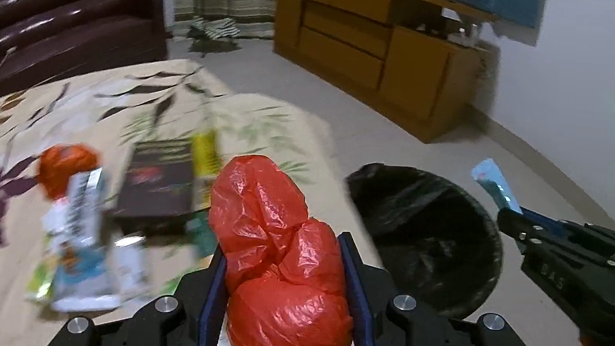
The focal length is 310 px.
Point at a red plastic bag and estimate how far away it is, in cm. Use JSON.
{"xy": [289, 322], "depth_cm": 7.7}
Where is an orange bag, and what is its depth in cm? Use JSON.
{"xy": [59, 161], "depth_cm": 19.9}
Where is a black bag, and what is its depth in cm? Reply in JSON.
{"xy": [439, 245], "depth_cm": 42.2}
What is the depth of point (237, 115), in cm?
31.9
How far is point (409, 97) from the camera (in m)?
1.36
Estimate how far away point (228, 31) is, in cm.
208.7
